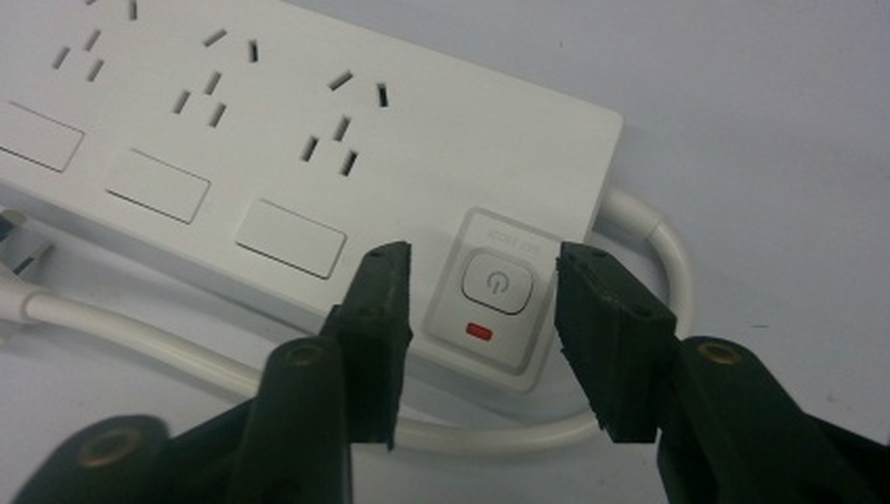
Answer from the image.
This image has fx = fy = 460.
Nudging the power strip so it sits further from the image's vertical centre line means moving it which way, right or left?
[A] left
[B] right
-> A
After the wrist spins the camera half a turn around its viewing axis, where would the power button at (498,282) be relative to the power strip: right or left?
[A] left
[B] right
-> A
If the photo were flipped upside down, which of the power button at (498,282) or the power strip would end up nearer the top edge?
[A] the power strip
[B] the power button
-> B
